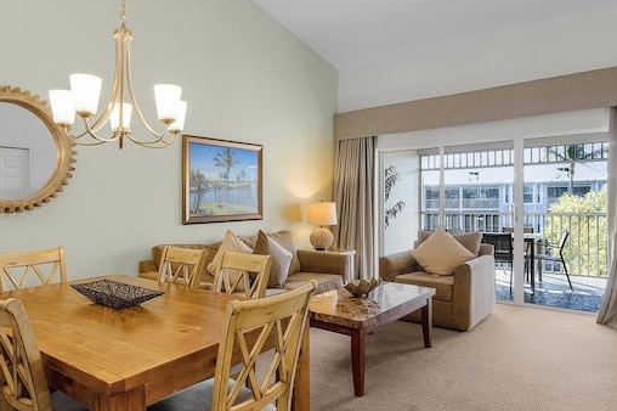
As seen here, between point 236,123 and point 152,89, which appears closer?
point 152,89

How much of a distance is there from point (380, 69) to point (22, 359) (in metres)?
5.25

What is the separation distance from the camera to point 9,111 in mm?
2915

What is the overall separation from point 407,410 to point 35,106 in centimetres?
310

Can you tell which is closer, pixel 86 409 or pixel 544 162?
pixel 86 409

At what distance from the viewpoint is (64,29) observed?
3.20 meters

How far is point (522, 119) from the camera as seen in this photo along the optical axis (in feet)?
15.8

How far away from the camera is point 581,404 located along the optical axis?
2.56m

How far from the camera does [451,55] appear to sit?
16.9ft

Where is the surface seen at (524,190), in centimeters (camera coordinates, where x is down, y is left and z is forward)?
(-17, -241, 495)

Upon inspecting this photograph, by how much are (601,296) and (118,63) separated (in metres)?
5.15

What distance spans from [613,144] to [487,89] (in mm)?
1323

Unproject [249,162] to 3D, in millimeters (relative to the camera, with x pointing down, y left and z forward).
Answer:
(-469, 644, 4762)

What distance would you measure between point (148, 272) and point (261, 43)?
2835 millimetres

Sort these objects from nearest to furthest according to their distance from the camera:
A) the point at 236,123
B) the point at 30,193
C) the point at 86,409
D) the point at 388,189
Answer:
1. the point at 86,409
2. the point at 30,193
3. the point at 236,123
4. the point at 388,189

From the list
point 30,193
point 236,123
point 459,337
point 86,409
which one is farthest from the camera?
point 236,123

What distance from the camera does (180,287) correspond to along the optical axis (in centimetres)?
242

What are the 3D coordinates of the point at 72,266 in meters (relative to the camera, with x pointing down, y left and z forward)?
(0.46, 1.78, 3.25)

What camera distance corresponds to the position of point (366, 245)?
5742 millimetres

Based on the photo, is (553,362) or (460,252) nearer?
(553,362)

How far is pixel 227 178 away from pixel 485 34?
3.26 m

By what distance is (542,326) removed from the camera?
4.12m

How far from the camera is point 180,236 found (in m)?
4.08
